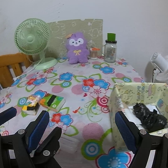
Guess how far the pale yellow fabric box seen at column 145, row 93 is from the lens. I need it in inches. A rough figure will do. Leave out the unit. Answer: 10
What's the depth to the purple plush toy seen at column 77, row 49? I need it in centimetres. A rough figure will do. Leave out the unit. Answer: 56
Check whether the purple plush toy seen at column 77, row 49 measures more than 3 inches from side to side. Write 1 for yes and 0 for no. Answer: 1
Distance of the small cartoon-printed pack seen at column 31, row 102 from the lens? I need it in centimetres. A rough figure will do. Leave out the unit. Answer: 30
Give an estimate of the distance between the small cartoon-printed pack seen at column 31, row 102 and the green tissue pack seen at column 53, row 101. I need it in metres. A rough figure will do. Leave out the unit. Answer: 0.08
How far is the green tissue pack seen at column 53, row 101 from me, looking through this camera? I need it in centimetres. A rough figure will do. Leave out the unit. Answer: 31
